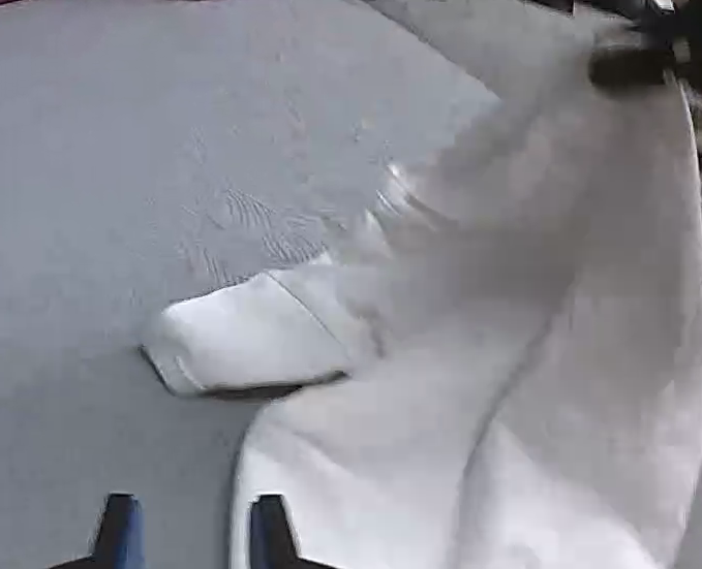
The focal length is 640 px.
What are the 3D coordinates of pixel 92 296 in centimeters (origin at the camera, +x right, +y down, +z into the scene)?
(-17.7, 0.7, 41.6)

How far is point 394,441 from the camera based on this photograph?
351 millimetres

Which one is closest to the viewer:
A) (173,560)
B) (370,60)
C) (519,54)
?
(173,560)

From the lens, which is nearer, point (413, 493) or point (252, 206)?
point (413, 493)

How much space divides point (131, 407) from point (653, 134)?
0.327m

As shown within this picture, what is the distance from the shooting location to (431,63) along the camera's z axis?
2.686 feet

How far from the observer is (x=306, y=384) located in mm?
380

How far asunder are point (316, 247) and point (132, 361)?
0.168 metres

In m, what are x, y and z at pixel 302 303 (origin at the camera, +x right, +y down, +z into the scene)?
(-0.030, 0.012, 0.400)

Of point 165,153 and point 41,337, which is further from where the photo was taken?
point 165,153

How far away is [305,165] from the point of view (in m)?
0.573

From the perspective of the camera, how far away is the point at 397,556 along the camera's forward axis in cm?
30.2

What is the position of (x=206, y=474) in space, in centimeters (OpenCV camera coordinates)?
(-7.7, 10.3, 33.0)

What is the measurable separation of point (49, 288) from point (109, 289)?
0.045 meters

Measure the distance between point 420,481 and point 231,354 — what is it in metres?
0.134

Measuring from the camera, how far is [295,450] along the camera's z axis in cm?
33.9

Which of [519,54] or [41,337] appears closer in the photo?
[41,337]

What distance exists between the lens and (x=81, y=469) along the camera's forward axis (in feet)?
1.043

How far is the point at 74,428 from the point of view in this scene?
33.6 centimetres

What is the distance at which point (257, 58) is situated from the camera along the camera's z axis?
0.761m

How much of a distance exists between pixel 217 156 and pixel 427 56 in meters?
0.408

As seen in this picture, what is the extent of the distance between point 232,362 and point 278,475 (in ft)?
0.259

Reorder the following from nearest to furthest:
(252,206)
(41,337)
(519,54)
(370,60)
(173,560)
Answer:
(173,560)
(41,337)
(252,206)
(370,60)
(519,54)
